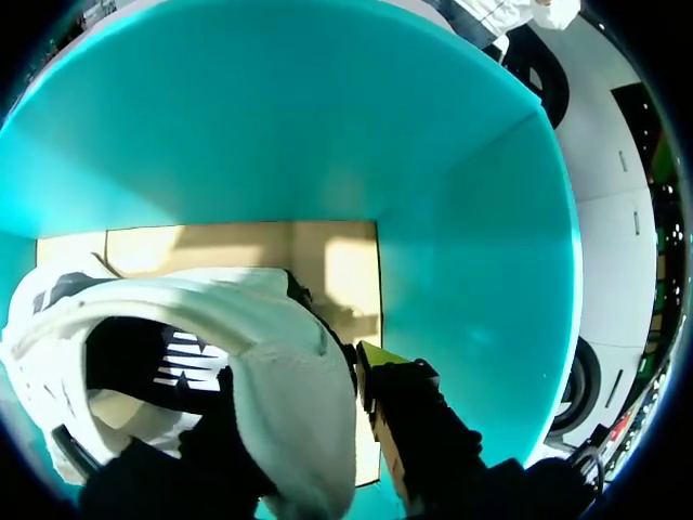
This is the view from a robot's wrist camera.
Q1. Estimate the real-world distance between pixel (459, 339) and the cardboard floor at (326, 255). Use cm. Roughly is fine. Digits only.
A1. 10

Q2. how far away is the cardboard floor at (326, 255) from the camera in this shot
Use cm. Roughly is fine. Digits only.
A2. 15

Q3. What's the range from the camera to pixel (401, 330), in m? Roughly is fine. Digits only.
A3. 0.14

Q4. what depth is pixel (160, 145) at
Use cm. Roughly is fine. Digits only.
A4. 5

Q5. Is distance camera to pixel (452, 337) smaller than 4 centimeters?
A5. nope

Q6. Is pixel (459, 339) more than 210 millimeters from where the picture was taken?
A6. nope

